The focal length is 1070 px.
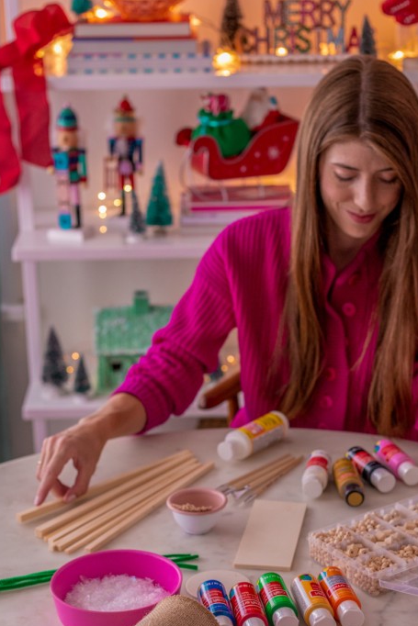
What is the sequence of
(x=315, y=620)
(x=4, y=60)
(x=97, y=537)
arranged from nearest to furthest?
(x=315, y=620) → (x=97, y=537) → (x=4, y=60)

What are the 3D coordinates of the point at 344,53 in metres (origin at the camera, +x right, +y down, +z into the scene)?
(0.33, -0.63, 2.59)

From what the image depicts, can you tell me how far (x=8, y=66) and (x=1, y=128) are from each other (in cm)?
14

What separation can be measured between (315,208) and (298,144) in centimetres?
12

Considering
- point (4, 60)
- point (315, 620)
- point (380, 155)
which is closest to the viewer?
point (315, 620)

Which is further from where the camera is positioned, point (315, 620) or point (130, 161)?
point (130, 161)

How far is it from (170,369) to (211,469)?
0.98 ft

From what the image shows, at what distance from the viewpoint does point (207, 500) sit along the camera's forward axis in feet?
4.94

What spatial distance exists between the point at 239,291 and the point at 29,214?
0.90 meters

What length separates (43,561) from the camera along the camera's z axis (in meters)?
1.40

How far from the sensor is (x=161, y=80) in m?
2.51

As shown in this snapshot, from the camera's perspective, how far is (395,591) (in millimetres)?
1312

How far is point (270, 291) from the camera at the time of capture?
78.7 inches

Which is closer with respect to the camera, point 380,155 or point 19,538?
point 19,538

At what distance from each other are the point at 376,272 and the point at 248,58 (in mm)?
887

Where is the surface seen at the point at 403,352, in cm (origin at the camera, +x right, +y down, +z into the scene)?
(34, 7, 187)

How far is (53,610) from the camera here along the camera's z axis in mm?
1290

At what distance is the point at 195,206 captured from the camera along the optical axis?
268 cm

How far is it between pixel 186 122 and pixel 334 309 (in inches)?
41.5

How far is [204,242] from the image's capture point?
2.58 metres

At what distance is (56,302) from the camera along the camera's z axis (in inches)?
119

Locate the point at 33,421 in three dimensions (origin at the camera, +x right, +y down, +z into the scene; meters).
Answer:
(-0.48, 0.30, 2.92)

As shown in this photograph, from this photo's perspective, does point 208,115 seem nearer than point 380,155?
No
